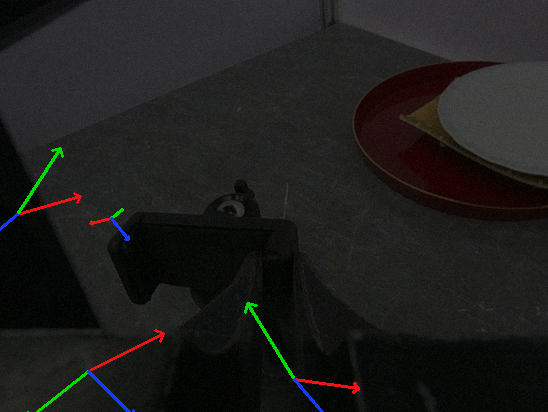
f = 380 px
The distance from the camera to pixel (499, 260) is 335mm.
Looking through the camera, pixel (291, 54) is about 711mm away.
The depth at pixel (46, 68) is 621mm.
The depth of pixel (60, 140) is 610mm.
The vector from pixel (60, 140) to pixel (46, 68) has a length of 123mm.
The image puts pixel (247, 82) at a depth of 656mm.
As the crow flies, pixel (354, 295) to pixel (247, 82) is 450mm.
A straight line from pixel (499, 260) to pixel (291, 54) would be 531mm long.
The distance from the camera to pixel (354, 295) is 334mm.
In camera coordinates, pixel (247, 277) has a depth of 116mm.
